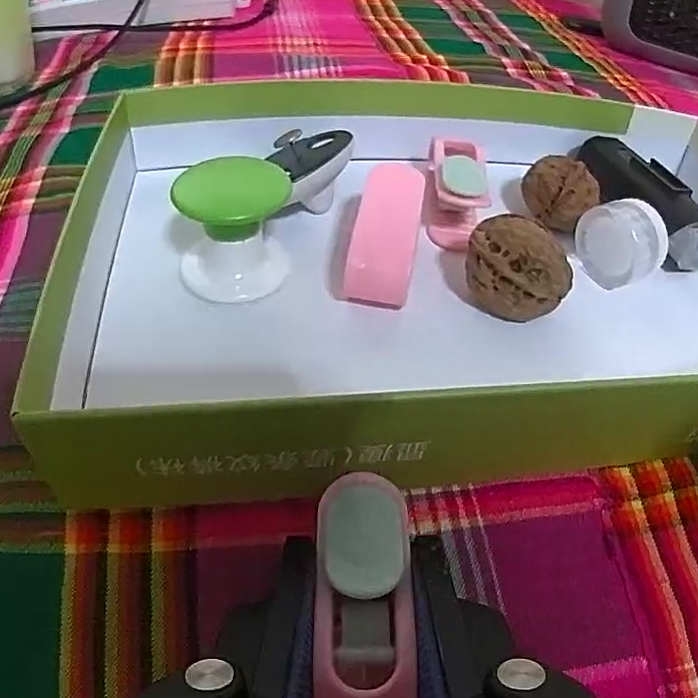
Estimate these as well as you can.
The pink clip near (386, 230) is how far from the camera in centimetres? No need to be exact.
16 centimeters

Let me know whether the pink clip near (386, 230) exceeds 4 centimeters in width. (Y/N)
N

